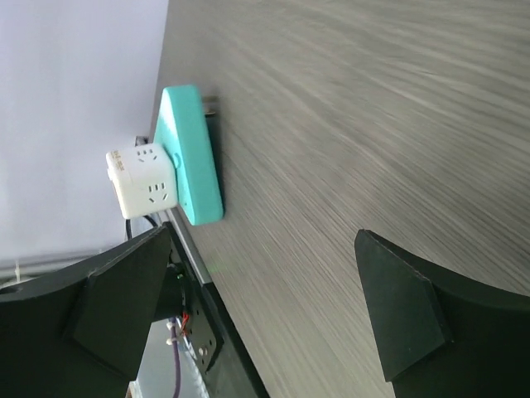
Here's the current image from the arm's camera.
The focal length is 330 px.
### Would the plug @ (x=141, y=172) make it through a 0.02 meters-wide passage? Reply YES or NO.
NO

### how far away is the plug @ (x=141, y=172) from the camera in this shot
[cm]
Around 31.5 centimeters

